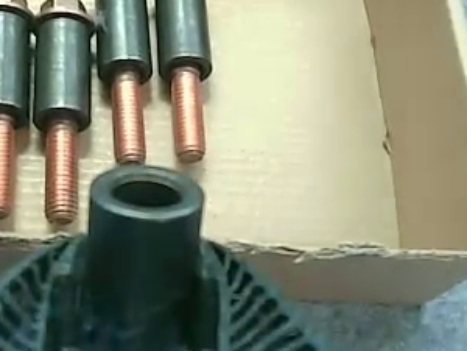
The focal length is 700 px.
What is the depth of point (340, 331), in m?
0.20
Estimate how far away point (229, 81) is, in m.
0.24
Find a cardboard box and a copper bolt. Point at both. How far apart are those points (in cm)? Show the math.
Cardboard box: at (351, 170), depth ≈ 22.8 cm
Copper bolt: at (184, 85), depth ≈ 22.3 cm
Difference across the image ≈ 6.1 cm
Depth difference = 22.8 - 22.3 = 0.5 cm
Total distance = √(difference across the image² + depth difference²) = √(6.1² + 0.5²) = 6.1 cm
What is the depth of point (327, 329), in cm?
20.3
